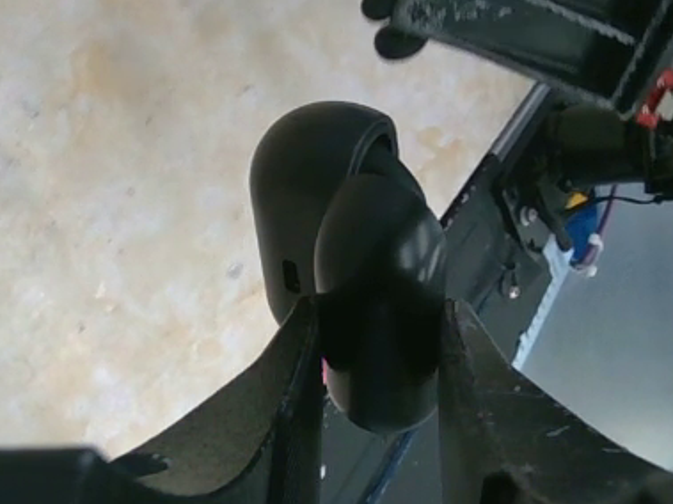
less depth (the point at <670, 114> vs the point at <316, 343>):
point at <316, 343>
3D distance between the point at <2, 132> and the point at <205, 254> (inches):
3.6
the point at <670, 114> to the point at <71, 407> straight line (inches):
8.8
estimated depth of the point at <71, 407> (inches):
10.7
